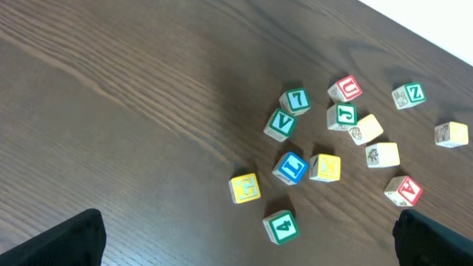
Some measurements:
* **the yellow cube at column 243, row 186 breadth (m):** 0.033
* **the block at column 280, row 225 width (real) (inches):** 1.4
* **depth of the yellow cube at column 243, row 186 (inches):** 13.9
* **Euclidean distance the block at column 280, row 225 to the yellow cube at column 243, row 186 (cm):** 6.3
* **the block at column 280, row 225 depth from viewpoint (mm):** 350
